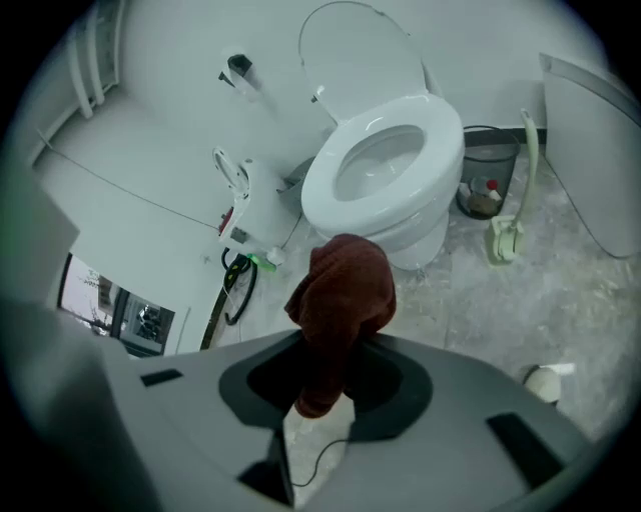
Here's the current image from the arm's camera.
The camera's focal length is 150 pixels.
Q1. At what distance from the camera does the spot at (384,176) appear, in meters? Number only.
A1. 0.482

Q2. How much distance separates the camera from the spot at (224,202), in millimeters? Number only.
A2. 1390

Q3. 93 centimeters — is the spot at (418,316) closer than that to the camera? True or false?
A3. True

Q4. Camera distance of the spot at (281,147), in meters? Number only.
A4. 0.994

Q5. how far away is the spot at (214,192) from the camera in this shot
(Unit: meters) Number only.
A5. 1.307

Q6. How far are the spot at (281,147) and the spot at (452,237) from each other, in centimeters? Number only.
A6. 123.9

